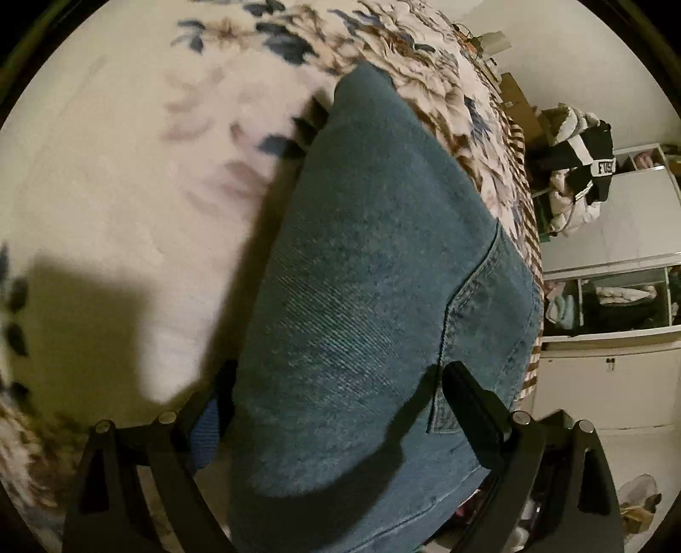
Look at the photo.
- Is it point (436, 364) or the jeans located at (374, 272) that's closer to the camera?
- Going with the jeans located at (374, 272).
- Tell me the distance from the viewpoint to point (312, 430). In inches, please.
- The camera is 3.1 inches from point (312, 430).
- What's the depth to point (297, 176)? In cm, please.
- Somewhere near 11.8 centimetres.
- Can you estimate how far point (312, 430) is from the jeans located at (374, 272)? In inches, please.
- 2.3 inches or so.
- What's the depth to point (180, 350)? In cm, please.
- Looks like 8.6 centimetres.
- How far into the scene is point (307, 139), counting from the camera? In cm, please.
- Close to 12.4 centimetres.
